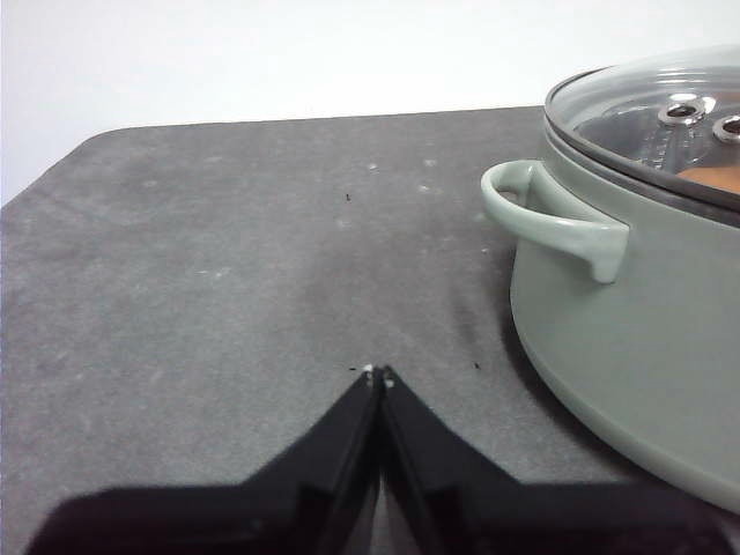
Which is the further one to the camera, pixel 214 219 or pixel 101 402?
pixel 214 219

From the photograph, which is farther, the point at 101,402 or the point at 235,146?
the point at 235,146

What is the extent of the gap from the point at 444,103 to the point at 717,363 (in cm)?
62.8

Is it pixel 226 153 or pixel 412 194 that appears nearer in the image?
pixel 412 194

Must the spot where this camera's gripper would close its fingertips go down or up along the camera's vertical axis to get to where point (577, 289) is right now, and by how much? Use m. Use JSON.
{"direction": "up", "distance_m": 0.022}

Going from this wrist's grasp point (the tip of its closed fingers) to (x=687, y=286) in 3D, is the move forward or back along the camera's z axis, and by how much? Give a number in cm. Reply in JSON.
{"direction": "forward", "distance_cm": 4.8}

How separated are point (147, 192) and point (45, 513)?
0.370 m

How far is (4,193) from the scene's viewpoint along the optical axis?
0.733 metres

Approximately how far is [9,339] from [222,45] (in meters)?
0.487

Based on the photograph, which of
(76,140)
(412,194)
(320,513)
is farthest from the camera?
(76,140)

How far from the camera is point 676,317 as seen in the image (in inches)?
7.32

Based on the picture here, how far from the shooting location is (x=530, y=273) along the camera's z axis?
262mm

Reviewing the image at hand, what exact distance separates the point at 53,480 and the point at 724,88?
42.3 cm

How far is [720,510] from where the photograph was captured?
21.4 centimetres

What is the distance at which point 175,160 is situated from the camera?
620 millimetres

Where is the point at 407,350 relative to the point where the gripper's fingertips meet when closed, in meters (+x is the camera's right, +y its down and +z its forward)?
(0.018, 0.018, 0.188)

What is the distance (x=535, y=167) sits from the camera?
0.801 feet

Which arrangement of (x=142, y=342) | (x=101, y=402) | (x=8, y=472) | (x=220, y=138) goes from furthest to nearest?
1. (x=220, y=138)
2. (x=142, y=342)
3. (x=101, y=402)
4. (x=8, y=472)

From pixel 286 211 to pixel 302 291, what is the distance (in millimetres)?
141

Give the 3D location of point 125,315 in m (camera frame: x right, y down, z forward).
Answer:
(-0.174, 0.025, 0.363)

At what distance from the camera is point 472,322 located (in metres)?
0.343

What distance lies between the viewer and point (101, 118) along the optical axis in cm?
72.3

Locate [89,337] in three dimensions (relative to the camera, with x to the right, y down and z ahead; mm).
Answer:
(-188, 38, 344)

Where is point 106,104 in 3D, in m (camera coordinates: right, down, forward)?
(-0.368, -0.235, 0.715)

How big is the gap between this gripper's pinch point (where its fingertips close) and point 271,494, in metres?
0.078

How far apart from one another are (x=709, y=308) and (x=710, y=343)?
0.042 ft

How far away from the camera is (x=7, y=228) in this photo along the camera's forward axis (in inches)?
18.96
